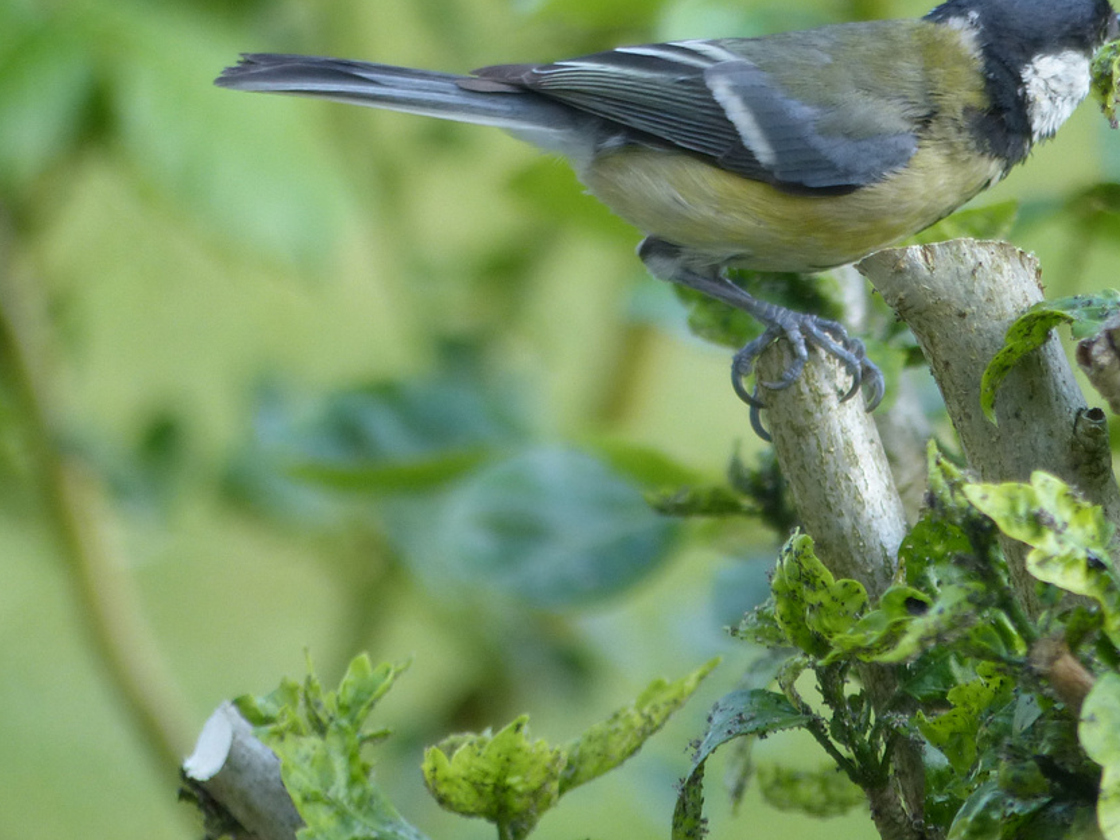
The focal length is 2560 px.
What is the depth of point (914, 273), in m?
0.242
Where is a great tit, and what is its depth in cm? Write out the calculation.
Pixel: (776, 135)
Edge pixels: (218, 81), (1070, 112)
Size in the image = sqrt((1070 - 218)^2 + (112 - 81)^2) = 853 px
True size: about 12.4 cm
Distance from the camera = focal length * true size / size in the image = 2560 * 12.4 / 853 = 37.2 cm
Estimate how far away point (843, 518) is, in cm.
24.9
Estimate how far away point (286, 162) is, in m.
0.378
